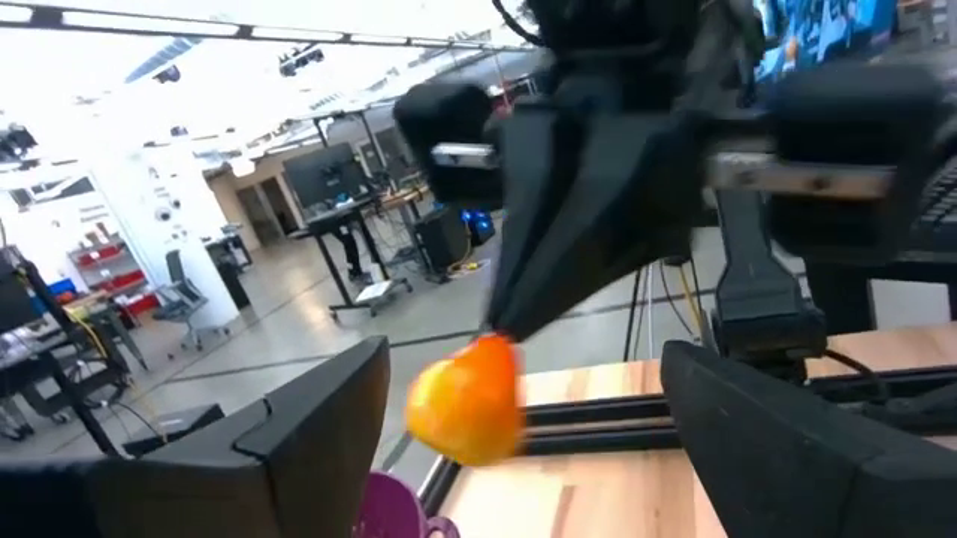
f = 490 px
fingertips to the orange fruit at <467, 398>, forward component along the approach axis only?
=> That'd be 0.3 inches.
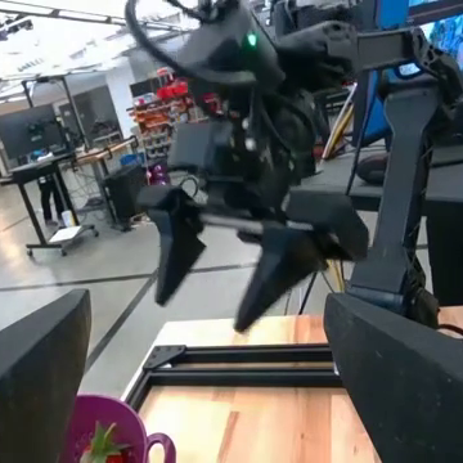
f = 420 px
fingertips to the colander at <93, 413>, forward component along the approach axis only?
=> That'd be 6.9 inches.
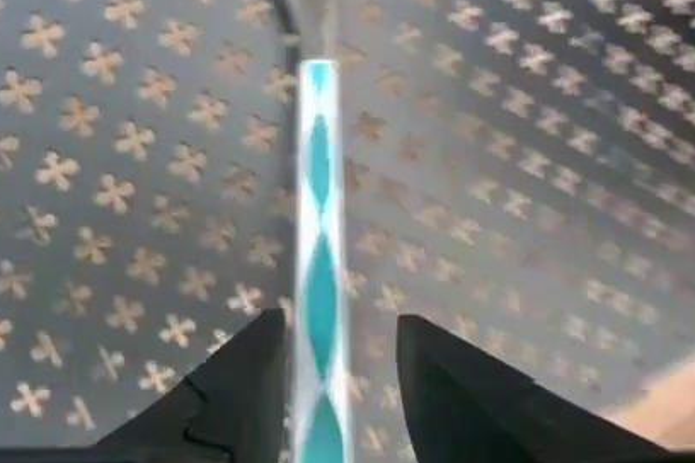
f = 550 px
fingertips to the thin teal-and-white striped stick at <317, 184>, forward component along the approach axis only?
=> That'd be 0.7 inches.
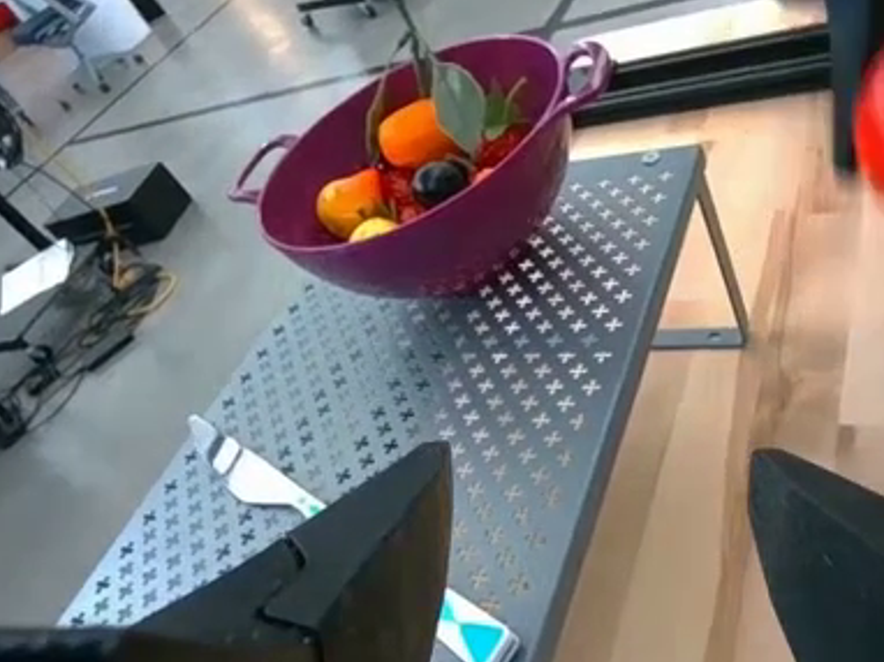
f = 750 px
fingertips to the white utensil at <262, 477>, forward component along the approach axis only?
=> That'd be 7.1 inches.
